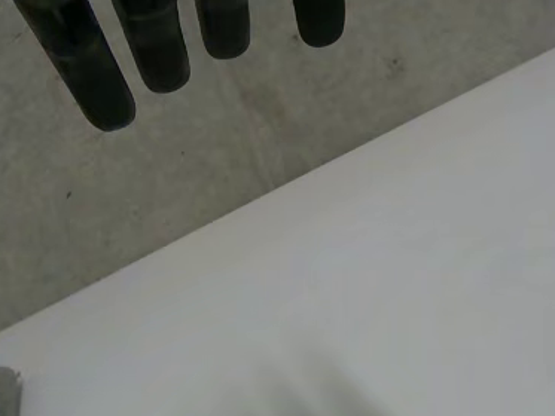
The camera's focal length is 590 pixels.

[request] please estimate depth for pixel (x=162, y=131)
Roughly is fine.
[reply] It's roughly 677 mm from the lens.
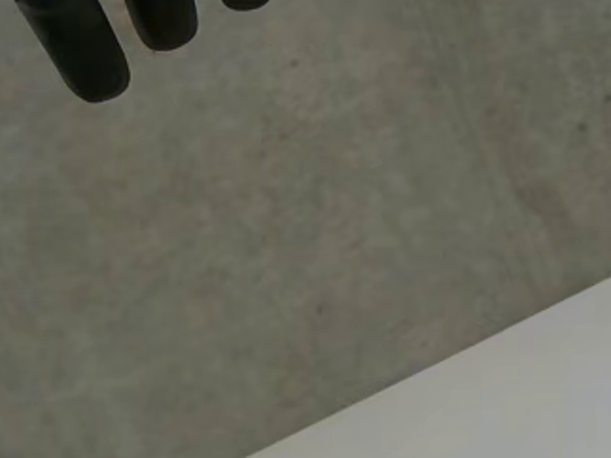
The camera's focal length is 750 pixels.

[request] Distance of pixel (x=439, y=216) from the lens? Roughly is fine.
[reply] Roughly 712 mm from the viewpoint.
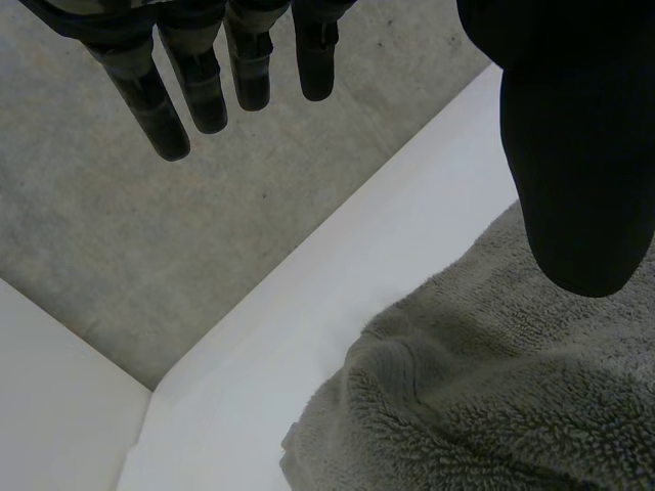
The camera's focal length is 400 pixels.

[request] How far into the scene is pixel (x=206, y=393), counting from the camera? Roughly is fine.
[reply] Roughly 476 mm.
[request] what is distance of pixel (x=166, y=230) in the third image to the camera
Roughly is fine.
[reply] I'd say 628 mm.
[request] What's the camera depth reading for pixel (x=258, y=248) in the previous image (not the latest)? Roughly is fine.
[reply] Close to 702 mm.
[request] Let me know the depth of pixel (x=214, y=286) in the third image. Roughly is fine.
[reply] About 664 mm from the camera.
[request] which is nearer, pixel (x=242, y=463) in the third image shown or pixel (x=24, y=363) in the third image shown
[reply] Pixel (x=242, y=463) in the third image shown sits closer.
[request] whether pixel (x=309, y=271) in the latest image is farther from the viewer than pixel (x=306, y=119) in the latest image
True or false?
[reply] false
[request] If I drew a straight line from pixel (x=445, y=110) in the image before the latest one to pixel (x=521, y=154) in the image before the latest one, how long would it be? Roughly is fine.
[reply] It comes to 87 mm.
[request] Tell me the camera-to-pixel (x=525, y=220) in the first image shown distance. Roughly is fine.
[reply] I'd estimate 383 mm.
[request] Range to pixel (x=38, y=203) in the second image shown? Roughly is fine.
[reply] It's about 683 mm away.
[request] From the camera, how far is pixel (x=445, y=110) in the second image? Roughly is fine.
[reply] The camera is 702 mm from pixel (x=445, y=110) in the second image.
